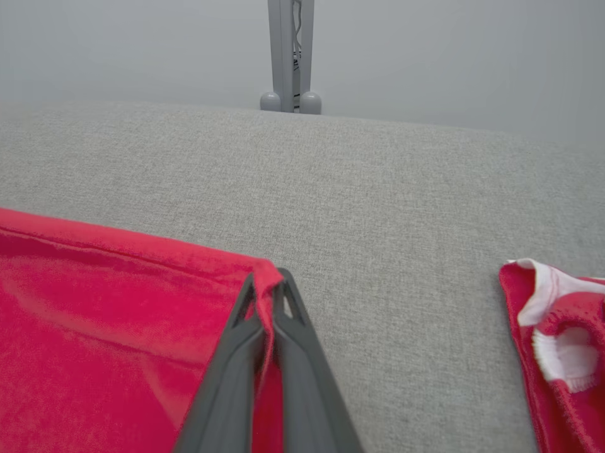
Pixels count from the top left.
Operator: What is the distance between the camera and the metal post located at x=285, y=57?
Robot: 49.9 centimeters
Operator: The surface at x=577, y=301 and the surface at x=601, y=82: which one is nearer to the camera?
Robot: The surface at x=577, y=301
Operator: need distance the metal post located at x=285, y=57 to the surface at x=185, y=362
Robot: 49.6 centimeters
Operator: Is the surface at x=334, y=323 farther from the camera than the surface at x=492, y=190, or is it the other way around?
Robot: The surface at x=492, y=190
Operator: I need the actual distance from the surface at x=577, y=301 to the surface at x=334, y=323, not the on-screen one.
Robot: 11.0 centimeters
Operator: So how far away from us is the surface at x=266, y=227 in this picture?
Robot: 19.7 centimeters
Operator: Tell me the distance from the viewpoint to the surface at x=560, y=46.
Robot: 42.0 centimeters
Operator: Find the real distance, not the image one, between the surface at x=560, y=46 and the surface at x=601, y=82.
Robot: 8.0 centimeters
